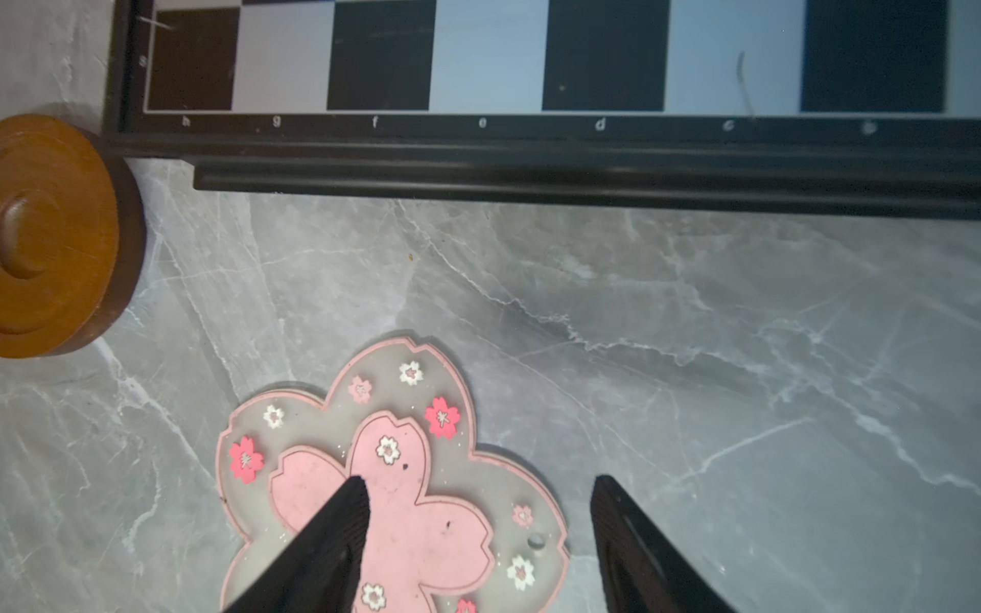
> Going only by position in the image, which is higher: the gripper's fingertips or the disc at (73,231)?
In the image, the disc at (73,231) appears higher than the gripper's fingertips.
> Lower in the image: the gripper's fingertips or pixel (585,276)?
The gripper's fingertips are lower in the image.
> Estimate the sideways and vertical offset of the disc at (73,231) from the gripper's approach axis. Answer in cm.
Move 19.1 cm left and 4.3 cm up.
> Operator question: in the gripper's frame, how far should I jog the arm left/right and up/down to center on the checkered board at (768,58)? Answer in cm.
Move 8.2 cm right and 10.1 cm up.
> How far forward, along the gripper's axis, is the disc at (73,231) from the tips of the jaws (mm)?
I'd say 92 mm.
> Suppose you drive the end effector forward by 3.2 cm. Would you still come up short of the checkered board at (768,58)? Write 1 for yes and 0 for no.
1
